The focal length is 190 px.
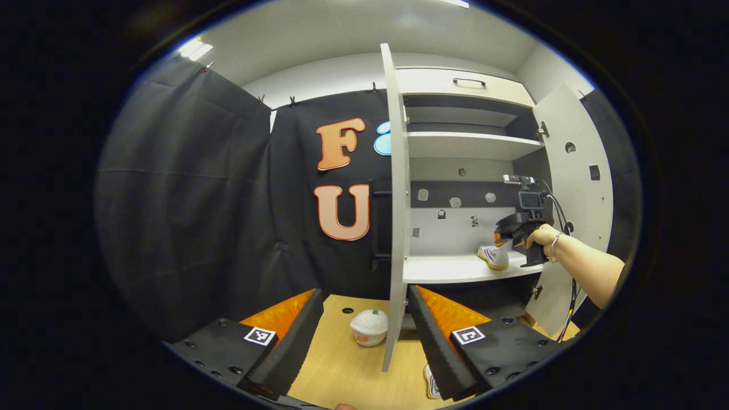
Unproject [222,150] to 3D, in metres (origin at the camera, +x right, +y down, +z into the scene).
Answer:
(-0.646, -0.298, 0.605)

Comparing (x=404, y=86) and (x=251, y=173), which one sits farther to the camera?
(x=251, y=173)

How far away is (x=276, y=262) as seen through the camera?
895 millimetres

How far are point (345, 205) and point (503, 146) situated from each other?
751mm

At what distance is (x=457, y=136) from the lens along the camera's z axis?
418 mm

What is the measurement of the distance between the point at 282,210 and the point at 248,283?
1.605 ft

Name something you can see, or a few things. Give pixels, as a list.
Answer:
- wooden worktop (342, 370)

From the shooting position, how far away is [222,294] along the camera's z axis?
20.05 inches

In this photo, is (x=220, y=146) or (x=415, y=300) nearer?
(x=415, y=300)

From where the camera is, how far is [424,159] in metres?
0.70

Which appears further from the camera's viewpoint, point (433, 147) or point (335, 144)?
point (335, 144)

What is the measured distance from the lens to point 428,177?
0.70m

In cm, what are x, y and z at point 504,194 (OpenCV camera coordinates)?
(60.6, -6.7, 61.6)

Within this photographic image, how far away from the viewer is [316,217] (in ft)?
3.12

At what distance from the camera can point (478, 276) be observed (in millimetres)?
402

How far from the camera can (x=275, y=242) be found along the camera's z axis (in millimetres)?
926

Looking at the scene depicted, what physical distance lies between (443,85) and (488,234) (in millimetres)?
680

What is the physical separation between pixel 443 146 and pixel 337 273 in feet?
2.88
